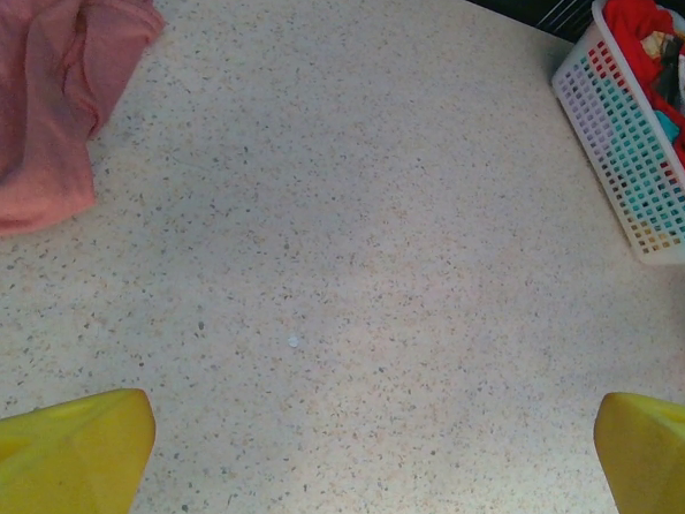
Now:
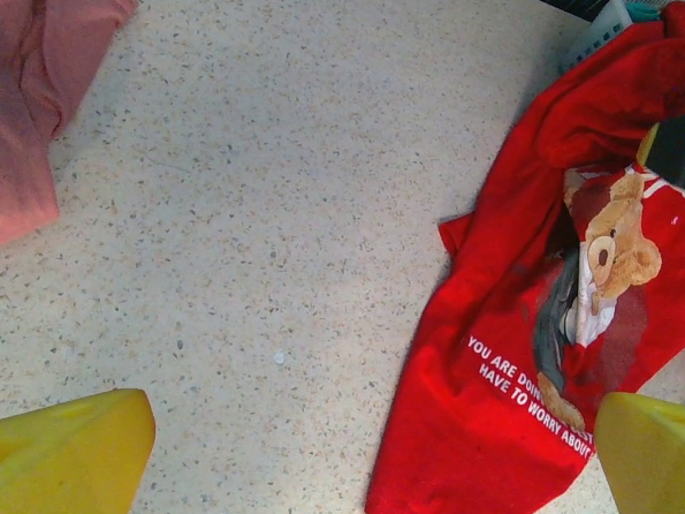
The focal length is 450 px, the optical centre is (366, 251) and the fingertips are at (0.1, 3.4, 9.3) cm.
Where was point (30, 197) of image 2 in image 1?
[72, 184]
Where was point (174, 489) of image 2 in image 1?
[195, 460]
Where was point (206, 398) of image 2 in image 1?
[225, 376]
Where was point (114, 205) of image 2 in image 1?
[142, 198]
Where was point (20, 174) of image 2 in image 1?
[64, 164]
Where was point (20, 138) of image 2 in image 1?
[65, 133]
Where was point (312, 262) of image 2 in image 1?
[323, 254]
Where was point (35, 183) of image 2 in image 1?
[76, 172]
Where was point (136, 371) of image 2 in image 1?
[161, 348]
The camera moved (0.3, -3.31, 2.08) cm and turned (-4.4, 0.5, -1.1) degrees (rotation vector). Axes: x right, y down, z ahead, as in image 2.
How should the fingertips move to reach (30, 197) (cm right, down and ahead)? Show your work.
Match in image 1: (72, 184)
Lens distortion: small
Corrected for the turn = (72, 184) rotated by (4.4, -0.5, 1.1) degrees = (64, 142)
Parallax in y = 142 - 197 = -55 px
Pixels from centre = 142 - 251 = -109 px
Depth = (focal length * move down - pixels from centre * move ahead) / parallax = (450 * (-3.31) - (-109) * 2.08) / (-55) = (-1489.5 - (-226.72)) / (-55) = -1262.78 / (-55) = 23.0 cm
Right of the camera ≈ -17.4 cm
Down from the camera ≈ -2.8 cm
From the fingertips = (right, down, depth) - fingertips = (-17.4, -2.8, 23.0) - (0.1, 3.4, 9.3) = (-17.5, -6.2, 13.7) cm
Between the fingers? no
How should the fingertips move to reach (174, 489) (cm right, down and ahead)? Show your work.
Match in image 1: (195, 460)
Lens distortion: small
Corrected for the turn = (195, 460) rotated by (4.4, -0.5, 1.1) degrees = (192, 417)
Parallax in y = 417 - 489 = -72 px
Pixels from centre = 417 - 251 = 166 px
Depth = (focal length * move down - pixels from centre * move ahead) / parallax = (450 * (-3.31) - 166 * 2.08) / (-72) = (-1489.5 - 345.28) / (-72) = -1834.78 / (-72) = 25.5 cm
Right of the camera ≈ -11.1 cm
Down from the camera ≈ 13.6 cm
From the fingertips = (right, down, depth) - fingertips = (-11.1, 13.6, 25.5) - (0.1, 3.4, 9.3) = (-11.2, 10.2, 16.2) cm
Between the fingers? no
